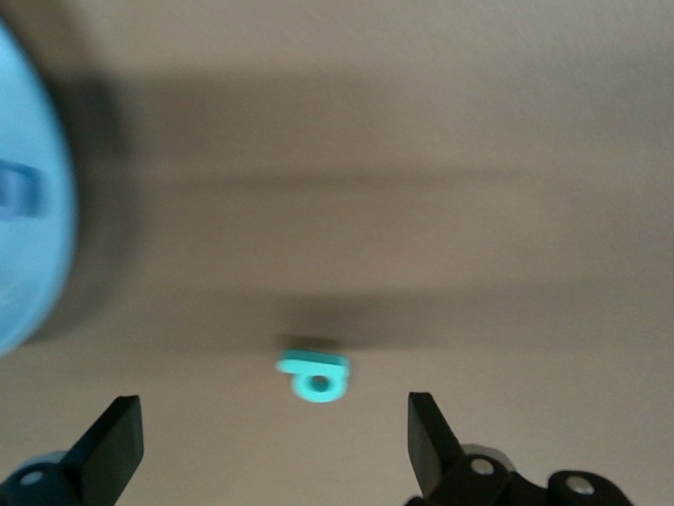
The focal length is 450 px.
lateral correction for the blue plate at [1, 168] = left
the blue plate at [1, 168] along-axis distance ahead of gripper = 2.1 centimeters
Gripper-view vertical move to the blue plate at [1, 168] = up
